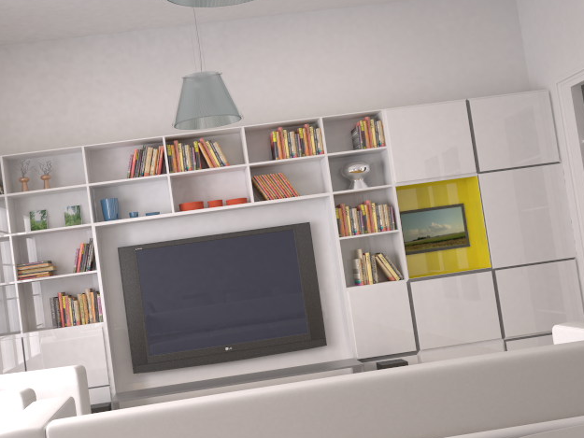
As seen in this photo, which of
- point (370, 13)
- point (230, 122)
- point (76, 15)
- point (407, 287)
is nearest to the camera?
point (230, 122)

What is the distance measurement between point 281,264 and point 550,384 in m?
4.10

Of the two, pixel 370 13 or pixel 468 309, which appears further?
pixel 370 13

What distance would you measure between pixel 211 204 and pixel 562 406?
4.25 m

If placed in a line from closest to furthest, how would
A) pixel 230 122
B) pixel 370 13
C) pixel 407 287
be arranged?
pixel 230 122 < pixel 407 287 < pixel 370 13

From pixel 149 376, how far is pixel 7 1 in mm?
3235

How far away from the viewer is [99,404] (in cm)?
644

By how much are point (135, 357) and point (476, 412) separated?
170 inches

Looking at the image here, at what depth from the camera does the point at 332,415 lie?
3052mm

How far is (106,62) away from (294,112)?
1.72 meters

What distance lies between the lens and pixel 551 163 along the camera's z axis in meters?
7.26

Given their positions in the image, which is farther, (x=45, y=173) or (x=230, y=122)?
(x=45, y=173)

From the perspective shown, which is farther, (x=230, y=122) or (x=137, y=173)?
(x=137, y=173)

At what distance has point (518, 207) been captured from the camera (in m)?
7.18

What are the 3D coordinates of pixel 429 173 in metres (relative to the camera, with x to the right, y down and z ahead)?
(1.16, -0.39, 7.10)

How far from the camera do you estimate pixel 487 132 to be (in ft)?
23.6

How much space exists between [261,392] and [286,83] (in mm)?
4727

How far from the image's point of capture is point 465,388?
312 cm

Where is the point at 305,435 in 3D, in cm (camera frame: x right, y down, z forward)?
(5, 79, 304)

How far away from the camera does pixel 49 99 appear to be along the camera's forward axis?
7125mm

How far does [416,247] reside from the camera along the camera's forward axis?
735 cm

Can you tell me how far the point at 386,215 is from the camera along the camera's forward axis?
7.08m

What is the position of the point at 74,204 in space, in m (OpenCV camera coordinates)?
(-1.86, -0.12, 7.01)
